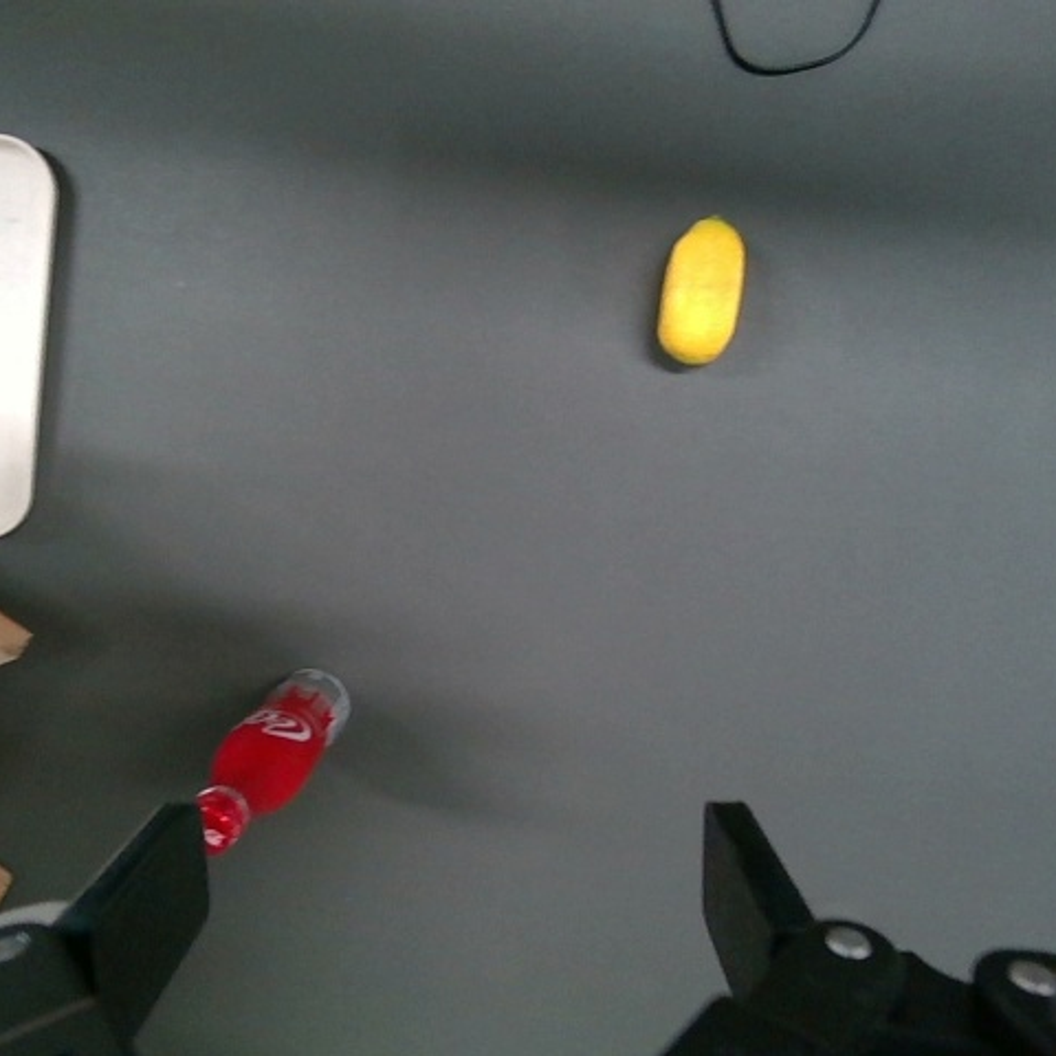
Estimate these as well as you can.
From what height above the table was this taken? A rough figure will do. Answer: 57 centimetres
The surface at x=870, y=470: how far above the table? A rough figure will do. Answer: 0 centimetres
